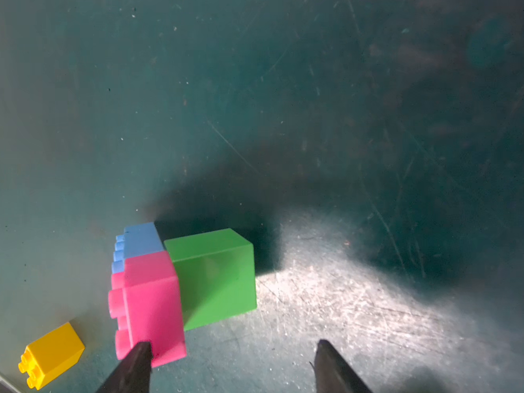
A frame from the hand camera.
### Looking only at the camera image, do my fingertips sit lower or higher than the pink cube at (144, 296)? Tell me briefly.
The fingertips are lower in the camera image.

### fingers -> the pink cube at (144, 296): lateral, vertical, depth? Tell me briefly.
Looks like 1.2 inches left, 0.7 inches up and 0.4 inches forward.

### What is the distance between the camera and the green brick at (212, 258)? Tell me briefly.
Roughly 4.8 inches.

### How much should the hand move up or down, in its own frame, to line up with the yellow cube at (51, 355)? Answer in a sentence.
In gripper coordinates, the vertical correction needed to align with the yellow cube at (51, 355) is 5.7 inches down.

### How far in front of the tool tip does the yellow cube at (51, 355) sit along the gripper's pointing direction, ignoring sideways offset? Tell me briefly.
4.1 inches along the approach axis.

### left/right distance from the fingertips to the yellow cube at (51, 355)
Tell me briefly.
6.6 inches left, approximately.

